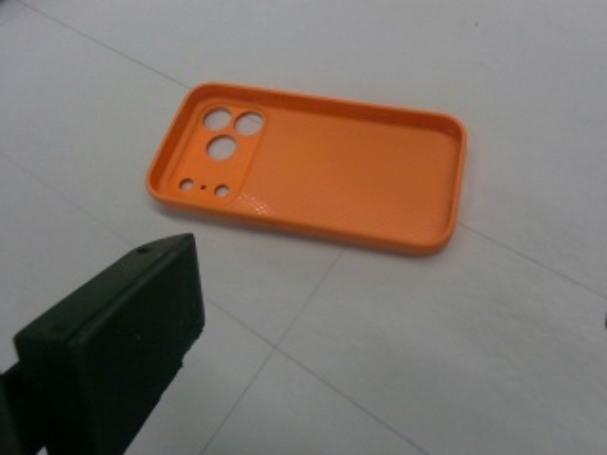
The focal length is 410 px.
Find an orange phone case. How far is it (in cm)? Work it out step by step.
Location: (342, 175)
Opposite edges: (163, 140), (457, 189)
Size in pixels = sqrt((457 - 163)^2 + (189 - 140)^2) = 298 px
True size ≈ 15.8 cm
Depth = focal length * true size / size in pixels = 410 * 15.8 / 298 = 21.7 cm
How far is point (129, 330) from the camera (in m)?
0.066
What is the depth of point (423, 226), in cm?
19.5
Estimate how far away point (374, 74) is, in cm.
23.9
